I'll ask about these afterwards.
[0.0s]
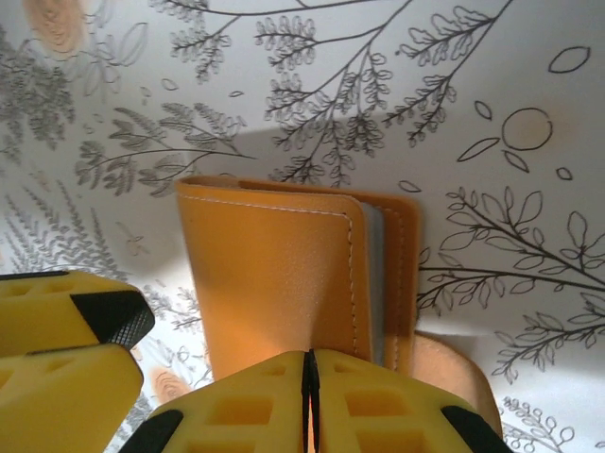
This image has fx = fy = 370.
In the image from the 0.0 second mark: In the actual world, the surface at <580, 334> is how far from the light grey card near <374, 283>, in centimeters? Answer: 4.8
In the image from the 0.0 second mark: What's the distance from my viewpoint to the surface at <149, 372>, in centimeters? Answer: 20.5
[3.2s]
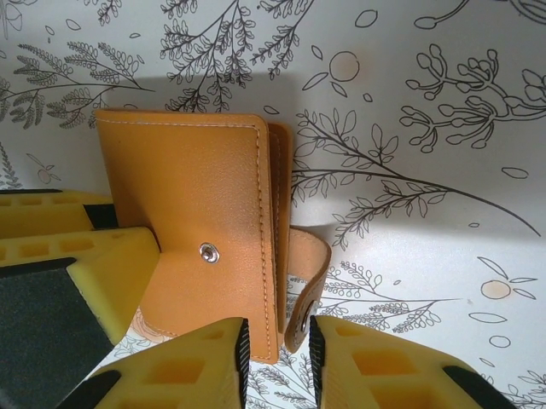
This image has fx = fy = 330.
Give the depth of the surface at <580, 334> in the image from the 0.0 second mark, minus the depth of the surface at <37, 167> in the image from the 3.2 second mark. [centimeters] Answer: -8.8
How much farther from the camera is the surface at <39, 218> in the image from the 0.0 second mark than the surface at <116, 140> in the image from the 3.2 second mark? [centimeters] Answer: 9.1
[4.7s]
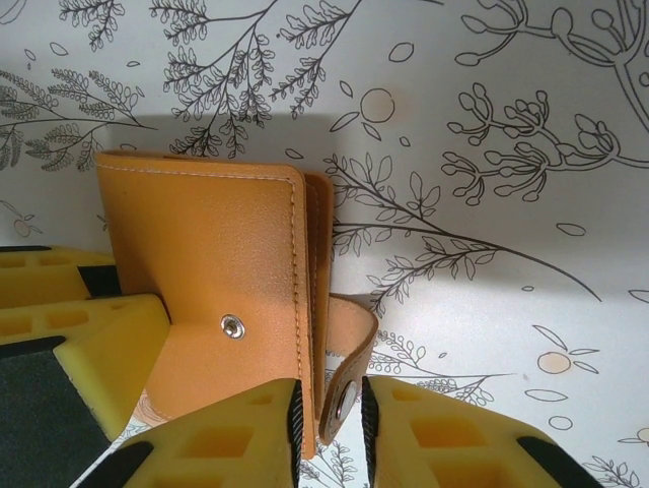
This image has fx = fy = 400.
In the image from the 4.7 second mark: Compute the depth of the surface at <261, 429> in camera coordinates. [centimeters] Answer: 6.7
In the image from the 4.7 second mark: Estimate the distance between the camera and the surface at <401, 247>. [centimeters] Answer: 11.7
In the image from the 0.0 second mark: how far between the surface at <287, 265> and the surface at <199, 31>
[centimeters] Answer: 7.6
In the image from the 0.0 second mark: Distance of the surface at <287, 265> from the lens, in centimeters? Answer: 9.3
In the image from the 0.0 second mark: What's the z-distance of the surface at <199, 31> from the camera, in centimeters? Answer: 11.0
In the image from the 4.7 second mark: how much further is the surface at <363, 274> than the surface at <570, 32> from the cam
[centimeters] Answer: 3.9
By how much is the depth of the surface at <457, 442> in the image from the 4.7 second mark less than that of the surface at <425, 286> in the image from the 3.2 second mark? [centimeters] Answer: 5.0
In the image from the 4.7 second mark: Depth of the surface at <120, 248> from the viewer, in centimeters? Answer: 13.1
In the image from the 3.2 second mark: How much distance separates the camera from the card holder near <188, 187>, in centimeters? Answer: 11.9
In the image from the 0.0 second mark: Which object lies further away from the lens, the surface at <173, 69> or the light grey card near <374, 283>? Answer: surface at <173, 69>
